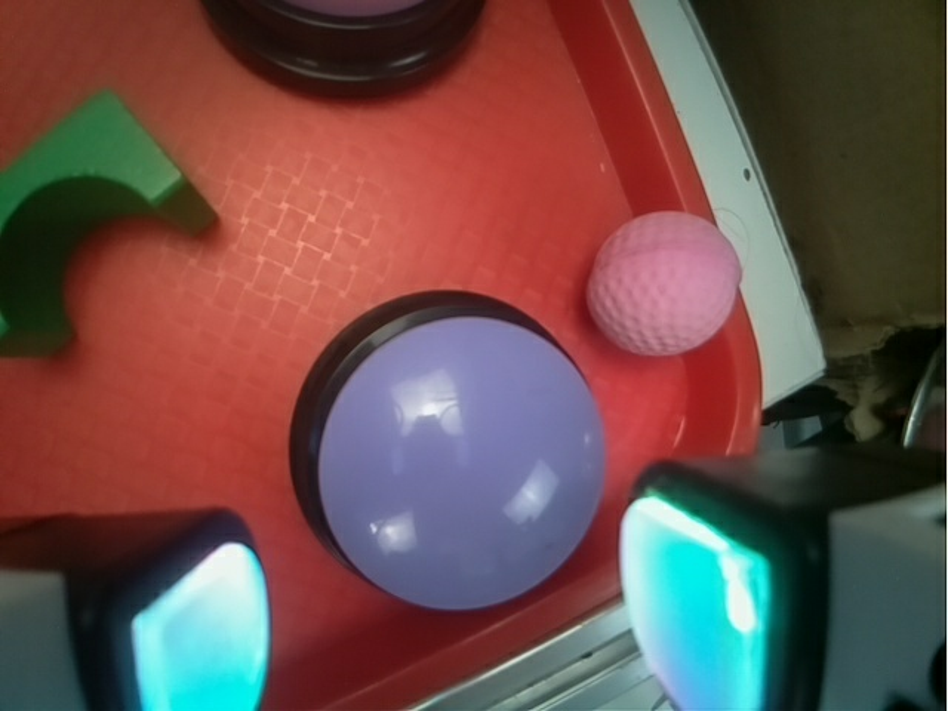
[request] Which way, left or right, should the purple button be dragged across the image to reach the pink ball?
[reply] Right
[request] is the purple button down or up from the pink ball in the photo? one word answer
[reply] Down
[request] At a 2cm opening, is the pink ball too wide for the gripper fingers? (yes/no)
[reply] Yes
